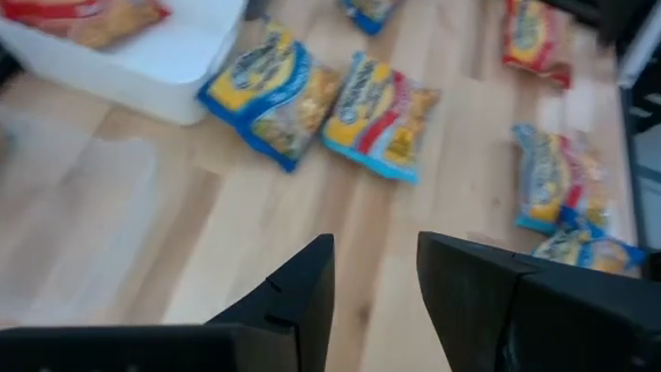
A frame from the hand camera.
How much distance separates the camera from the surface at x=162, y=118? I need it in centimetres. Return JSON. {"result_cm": 38.0}
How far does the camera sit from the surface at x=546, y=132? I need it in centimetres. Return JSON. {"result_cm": 45.2}
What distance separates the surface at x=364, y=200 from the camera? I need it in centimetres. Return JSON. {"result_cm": 40.0}
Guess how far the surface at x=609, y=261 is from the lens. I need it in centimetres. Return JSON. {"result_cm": 40.2}
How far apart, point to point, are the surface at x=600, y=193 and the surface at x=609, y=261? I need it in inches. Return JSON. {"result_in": 3.2}
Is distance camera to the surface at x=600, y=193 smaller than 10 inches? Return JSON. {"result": false}
